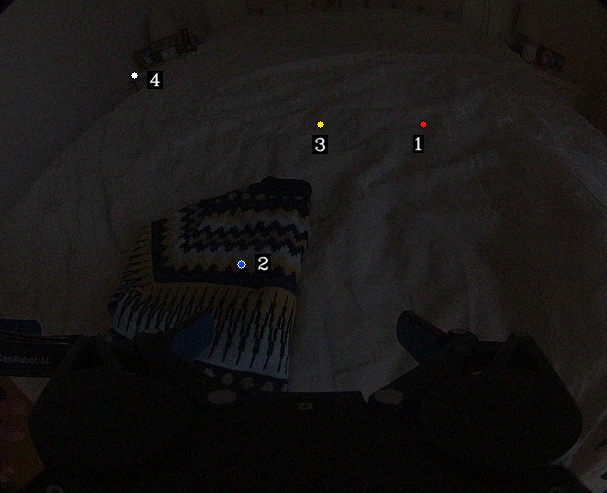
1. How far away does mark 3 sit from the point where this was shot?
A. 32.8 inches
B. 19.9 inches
B
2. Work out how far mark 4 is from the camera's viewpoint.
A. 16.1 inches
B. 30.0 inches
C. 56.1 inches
C
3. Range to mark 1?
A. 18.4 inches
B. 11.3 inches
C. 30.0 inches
A
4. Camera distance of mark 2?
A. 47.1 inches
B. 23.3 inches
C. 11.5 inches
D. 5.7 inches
C
